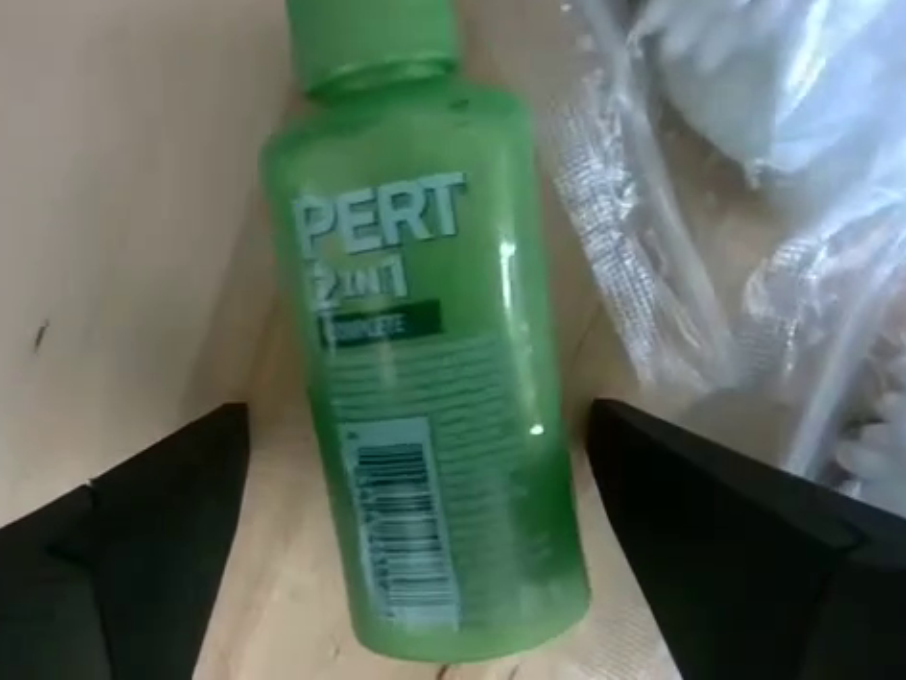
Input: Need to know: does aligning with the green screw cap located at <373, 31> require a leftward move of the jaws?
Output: yep
